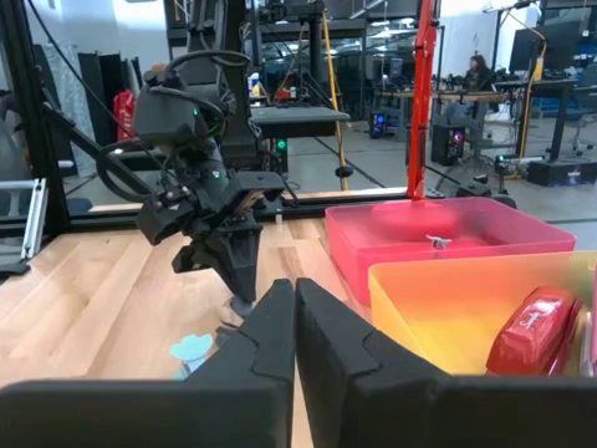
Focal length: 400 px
Give me the depth of pixel (537, 70).
=> 12.4 feet
Of the two, pixel (270, 234) and pixel (481, 24), which is closest to the camera?
=> Pixel (270, 234)
How much more depth does pixel (519, 189) have than pixel (30, 82)?
=> 10.5 feet
Where along the depth axis is pixel (98, 352), counting from the camera?
=> 1.3 feet
From this vantage point, how far off is pixel (481, 21)?
=> 15.8 feet
Estimate the true distance between pixel (98, 352) and pixel (481, 21).
=> 18.2 feet
